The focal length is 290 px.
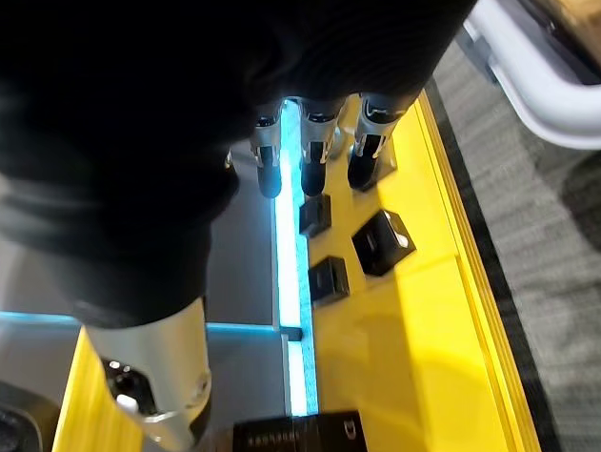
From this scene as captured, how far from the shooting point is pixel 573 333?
1.454ft

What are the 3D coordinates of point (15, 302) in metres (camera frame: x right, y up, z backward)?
(-0.754, -0.203, -0.736)

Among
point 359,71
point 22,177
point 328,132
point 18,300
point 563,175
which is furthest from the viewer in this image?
point 18,300

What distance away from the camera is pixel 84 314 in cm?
6.6

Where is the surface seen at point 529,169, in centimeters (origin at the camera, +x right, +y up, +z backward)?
(43.1, 10.6, -56.1)

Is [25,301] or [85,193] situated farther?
[25,301]

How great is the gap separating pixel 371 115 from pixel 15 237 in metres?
0.122

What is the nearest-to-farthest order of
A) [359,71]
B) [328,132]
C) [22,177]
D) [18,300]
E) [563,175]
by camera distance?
[22,177] → [359,71] → [328,132] → [563,175] → [18,300]

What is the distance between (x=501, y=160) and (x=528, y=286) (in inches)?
10.13

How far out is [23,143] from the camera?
0.045 metres

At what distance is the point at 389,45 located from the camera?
0.064 meters

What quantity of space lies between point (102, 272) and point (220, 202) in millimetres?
28

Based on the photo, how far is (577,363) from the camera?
428 mm

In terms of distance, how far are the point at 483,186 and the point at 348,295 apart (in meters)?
0.368

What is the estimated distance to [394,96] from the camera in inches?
3.09

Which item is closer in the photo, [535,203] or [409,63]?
[409,63]

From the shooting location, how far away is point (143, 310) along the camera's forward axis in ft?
0.219

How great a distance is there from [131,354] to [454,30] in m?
0.109

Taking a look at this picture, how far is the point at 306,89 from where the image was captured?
6.8cm

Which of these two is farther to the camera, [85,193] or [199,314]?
[199,314]

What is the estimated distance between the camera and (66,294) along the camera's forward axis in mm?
64

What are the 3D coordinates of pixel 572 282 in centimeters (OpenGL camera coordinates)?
(43.2, -9.0, -46.3)
